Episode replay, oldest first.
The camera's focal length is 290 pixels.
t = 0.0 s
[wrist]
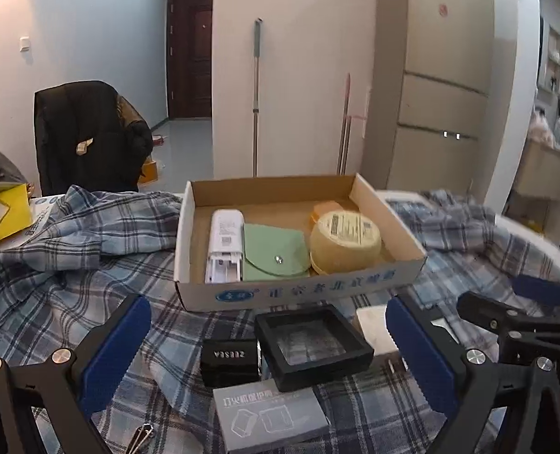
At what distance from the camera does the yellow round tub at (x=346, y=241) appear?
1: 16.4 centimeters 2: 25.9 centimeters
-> 2
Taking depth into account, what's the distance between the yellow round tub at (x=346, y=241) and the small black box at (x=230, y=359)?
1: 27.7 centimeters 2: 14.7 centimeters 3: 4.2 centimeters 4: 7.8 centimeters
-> 2
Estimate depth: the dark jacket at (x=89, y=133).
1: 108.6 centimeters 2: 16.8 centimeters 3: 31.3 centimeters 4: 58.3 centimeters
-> 1
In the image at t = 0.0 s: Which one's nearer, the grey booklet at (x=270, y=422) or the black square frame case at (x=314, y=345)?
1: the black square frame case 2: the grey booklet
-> 2
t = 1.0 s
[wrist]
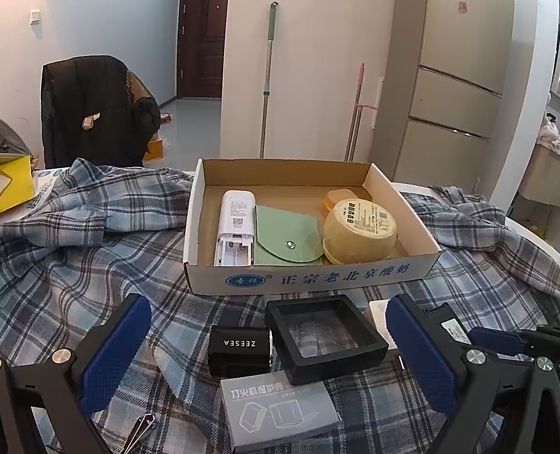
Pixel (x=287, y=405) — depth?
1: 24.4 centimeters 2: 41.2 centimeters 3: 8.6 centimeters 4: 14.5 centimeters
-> 4
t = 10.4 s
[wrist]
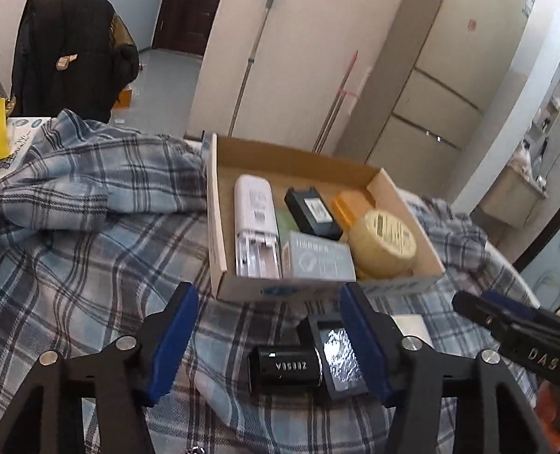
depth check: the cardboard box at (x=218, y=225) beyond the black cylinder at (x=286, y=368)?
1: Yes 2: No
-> 1
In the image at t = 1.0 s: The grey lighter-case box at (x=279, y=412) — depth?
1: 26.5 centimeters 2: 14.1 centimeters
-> 2
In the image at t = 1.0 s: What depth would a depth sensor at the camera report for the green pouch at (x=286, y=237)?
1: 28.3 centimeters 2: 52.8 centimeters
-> 1
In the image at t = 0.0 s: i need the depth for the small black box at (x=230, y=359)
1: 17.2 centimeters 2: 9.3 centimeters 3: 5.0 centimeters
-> 1
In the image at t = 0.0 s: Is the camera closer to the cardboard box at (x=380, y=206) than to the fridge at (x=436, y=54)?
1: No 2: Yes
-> 2
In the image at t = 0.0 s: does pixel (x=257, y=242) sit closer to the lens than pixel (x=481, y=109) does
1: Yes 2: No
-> 1
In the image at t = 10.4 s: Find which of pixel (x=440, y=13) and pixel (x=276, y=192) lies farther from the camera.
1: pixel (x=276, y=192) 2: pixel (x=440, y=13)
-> 2
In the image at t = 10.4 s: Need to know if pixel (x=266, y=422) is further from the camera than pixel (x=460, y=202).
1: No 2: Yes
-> 1
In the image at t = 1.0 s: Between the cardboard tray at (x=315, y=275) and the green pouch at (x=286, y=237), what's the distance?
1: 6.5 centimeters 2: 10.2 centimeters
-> 1
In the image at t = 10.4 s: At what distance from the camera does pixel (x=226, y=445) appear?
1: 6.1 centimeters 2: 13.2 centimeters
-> 2
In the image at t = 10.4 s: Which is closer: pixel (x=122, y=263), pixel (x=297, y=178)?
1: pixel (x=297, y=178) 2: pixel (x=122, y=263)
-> 2
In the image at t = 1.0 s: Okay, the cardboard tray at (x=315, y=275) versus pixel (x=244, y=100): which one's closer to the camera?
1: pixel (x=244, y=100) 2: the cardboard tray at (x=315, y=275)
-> 2
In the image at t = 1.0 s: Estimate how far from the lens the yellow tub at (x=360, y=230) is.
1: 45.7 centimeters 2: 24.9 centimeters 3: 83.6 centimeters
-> 2
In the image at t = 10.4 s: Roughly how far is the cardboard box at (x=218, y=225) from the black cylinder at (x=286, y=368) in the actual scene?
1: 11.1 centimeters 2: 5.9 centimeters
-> 1
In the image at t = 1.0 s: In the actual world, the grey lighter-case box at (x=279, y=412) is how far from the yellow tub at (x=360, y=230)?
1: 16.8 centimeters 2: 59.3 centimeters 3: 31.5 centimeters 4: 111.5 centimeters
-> 1
